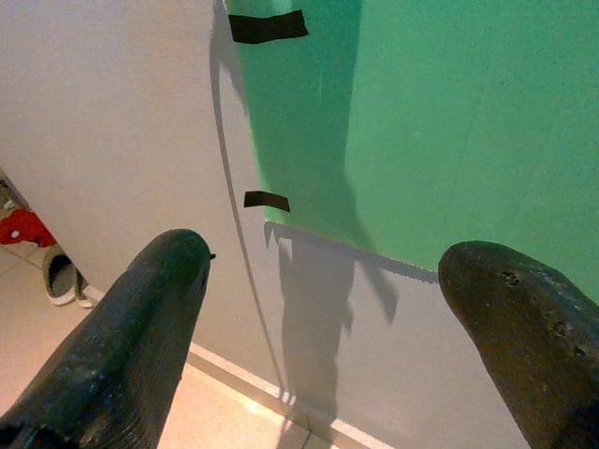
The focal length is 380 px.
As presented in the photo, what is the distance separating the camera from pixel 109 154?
468 millimetres

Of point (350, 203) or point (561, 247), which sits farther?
point (350, 203)

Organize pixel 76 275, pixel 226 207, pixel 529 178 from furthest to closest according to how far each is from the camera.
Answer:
pixel 76 275
pixel 226 207
pixel 529 178

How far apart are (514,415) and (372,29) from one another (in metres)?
0.207

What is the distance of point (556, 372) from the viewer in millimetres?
64

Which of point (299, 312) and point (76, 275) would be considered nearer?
point (299, 312)

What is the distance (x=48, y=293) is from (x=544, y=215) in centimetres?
120.4

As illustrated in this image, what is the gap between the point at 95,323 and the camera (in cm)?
6.3

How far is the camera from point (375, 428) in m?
0.604

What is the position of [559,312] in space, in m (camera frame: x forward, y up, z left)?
(0.065, -0.016, -0.045)

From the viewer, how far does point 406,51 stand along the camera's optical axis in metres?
0.216

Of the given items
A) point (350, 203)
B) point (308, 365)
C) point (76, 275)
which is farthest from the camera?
point (76, 275)

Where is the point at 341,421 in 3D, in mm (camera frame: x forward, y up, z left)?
(659, -350, -75)

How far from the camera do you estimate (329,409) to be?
0.653m

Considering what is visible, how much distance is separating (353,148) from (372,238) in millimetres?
87

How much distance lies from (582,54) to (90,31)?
38.0 centimetres

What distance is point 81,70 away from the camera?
389 millimetres

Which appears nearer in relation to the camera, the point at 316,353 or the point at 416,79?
the point at 416,79

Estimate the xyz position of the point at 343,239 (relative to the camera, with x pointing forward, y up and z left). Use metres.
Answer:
(0.345, -0.016, -0.041)

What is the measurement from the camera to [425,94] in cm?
22.6

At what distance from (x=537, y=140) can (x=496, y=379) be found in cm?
17.6

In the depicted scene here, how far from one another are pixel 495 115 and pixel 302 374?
1.682 ft

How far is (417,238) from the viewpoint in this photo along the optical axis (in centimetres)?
29.9
